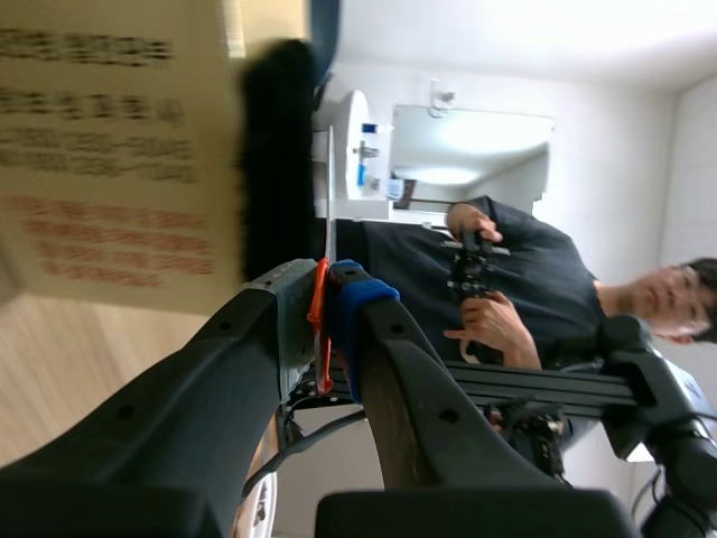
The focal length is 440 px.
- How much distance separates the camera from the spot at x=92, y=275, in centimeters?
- ~16.8 cm
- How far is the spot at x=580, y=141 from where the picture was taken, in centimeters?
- ~247.7 cm
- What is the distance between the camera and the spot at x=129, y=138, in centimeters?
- ~13.2 cm
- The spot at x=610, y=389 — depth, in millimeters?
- ~770 mm
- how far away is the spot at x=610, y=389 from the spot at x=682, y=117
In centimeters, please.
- ~229.0 cm
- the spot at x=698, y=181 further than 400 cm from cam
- No
